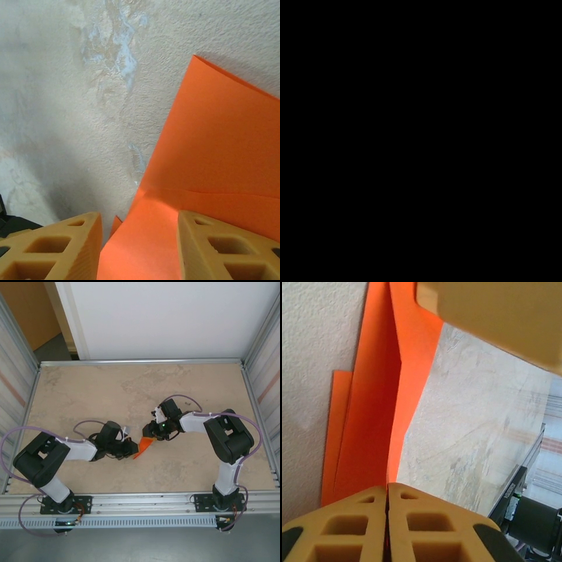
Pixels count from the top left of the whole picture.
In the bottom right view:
How far does the hand need to go straight ahead to be even with the paper near (379, 408)? That'd be 23 millimetres.
In the camera on the hand, the paper near (379, 408) is how much up or down from the gripper center line? That's 23 millimetres up, gripper frame.
